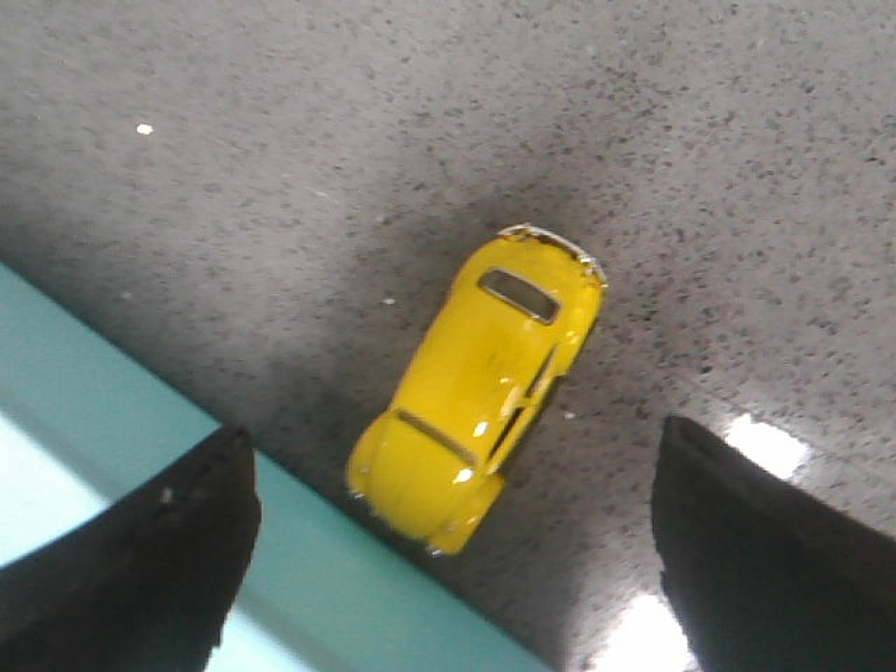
What would you say the width of the beetle near x=476, y=385 is?
A) 2 centimeters B) 3 centimeters C) 4 centimeters
Answer:
C
The beetle near x=476, y=385 length?
A) 11 centimeters B) 15 centimeters
Answer:
A
Say the depth of the beetle near x=476, y=385.
A) 42 centimeters B) 88 centimeters C) 188 centimeters D) 20 centimeters
Answer:
D
